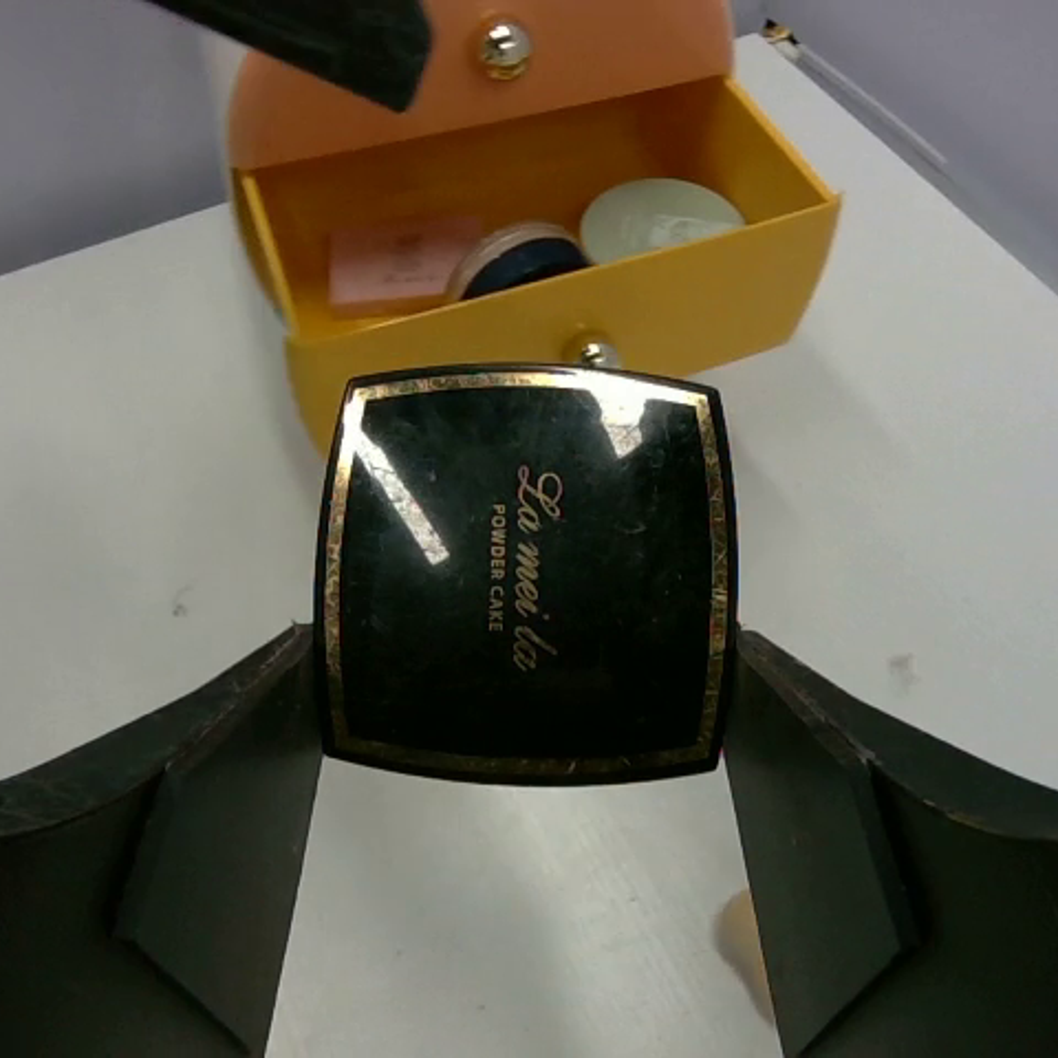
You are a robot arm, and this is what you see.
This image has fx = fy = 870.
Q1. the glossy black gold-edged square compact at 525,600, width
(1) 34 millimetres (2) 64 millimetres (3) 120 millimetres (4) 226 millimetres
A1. (2) 64 millimetres

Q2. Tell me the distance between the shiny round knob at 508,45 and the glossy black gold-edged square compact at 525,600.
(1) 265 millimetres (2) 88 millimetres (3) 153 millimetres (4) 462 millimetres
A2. (1) 265 millimetres

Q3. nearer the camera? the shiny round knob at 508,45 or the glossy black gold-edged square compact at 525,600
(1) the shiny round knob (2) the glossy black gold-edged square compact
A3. (2) the glossy black gold-edged square compact

